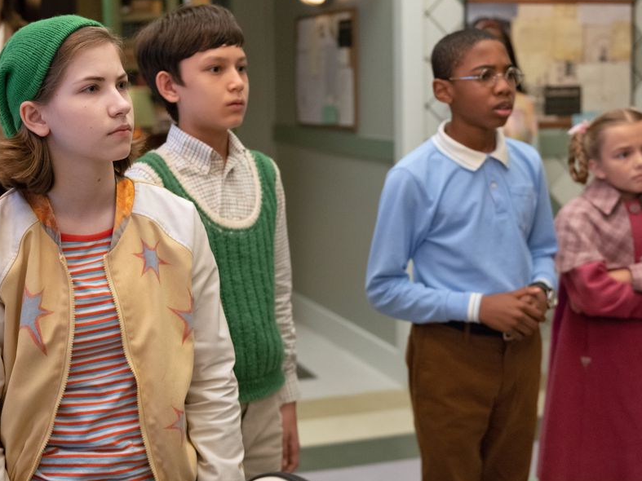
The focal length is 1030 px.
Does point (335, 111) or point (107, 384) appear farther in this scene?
point (335, 111)

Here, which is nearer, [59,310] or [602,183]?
[59,310]

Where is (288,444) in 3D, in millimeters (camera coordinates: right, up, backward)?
(-62, -385, -1944)

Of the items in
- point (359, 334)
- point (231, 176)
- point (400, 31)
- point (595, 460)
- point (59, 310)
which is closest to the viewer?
point (59, 310)

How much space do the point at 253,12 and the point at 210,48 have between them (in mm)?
4044

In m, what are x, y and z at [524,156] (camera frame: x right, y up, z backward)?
(0.44, 0.18, -2.25)

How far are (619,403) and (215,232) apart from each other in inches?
40.0

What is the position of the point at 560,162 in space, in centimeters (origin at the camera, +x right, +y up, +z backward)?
(99, 32, -426)

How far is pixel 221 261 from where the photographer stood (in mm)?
1759

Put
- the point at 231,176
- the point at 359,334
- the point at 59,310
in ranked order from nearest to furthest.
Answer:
the point at 59,310, the point at 231,176, the point at 359,334

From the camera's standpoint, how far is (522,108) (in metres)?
4.08

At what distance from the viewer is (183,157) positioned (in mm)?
1798

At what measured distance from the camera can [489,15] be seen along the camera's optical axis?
406 cm

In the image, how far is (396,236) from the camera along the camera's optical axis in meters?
2.13

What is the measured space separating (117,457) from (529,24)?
127 inches

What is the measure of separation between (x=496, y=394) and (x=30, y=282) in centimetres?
115

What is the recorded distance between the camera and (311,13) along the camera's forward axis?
5039 mm

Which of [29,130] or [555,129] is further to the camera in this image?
[555,129]

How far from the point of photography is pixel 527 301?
2040 mm

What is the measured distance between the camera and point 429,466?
2.17 m

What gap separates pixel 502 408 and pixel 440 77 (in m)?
0.71

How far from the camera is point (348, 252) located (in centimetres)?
486

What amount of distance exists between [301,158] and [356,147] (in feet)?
2.79
